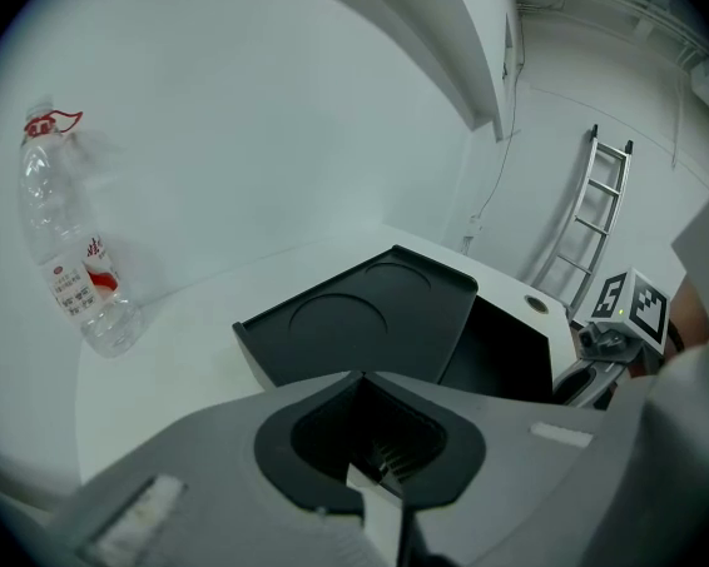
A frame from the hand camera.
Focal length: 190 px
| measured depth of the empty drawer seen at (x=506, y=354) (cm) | 22.1 |
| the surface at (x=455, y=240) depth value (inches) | 59.2 |
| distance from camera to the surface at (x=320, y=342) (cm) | 13.9 |
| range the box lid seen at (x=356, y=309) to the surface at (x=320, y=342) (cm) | 4.9 |
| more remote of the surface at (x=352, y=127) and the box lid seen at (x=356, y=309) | surface at (x=352, y=127) |
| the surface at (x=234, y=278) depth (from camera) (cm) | 30.3 |
